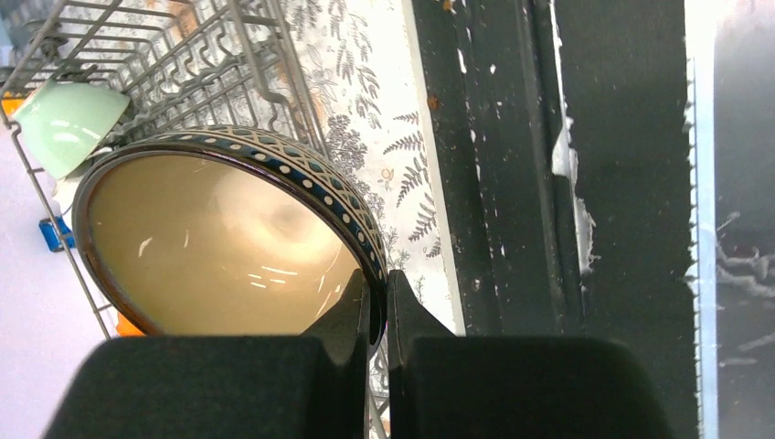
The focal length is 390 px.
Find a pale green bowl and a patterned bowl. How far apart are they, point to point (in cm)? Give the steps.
Pale green bowl: pixel (69, 114), depth ~ 38.8 cm
Patterned bowl: pixel (227, 230), depth ~ 17.4 cm
Difference in the image plane ~ 27.2 cm
Depth difference = 38.8 - 17.4 = 21.4 cm
Total distance = sqrt(difference in the image plane**2 + depth difference**2) = sqrt(27.2**2 + 21.4**2) = 34.6 cm
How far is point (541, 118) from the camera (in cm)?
24.0
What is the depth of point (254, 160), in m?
0.105
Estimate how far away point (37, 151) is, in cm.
40.0
